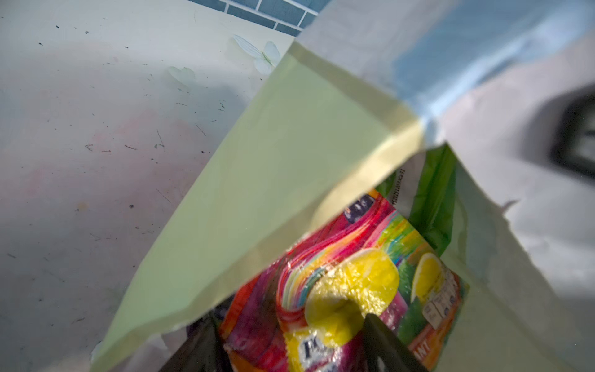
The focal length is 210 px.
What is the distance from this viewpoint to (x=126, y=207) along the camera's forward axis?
0.629 ft

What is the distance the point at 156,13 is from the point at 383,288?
0.422 meters

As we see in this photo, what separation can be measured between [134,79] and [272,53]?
0.271m

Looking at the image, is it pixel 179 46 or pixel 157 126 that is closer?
pixel 157 126

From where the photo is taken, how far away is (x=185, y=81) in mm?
280

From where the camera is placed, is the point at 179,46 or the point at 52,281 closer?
the point at 52,281

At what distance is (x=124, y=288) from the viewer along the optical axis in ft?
0.557

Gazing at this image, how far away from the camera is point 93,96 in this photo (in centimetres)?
21.2

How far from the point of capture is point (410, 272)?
103 millimetres

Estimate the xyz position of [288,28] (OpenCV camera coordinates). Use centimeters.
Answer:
(-0.4, -38.9, 49.5)

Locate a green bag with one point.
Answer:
(434, 199)

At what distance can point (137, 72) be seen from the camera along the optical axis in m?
0.248

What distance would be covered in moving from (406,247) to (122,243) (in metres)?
0.217

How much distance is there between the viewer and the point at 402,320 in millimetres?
99

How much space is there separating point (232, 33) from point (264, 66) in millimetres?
72

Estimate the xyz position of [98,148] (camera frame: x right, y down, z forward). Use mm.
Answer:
(-181, -49, 197)

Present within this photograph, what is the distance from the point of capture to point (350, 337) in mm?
88

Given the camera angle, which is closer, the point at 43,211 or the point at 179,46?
the point at 43,211
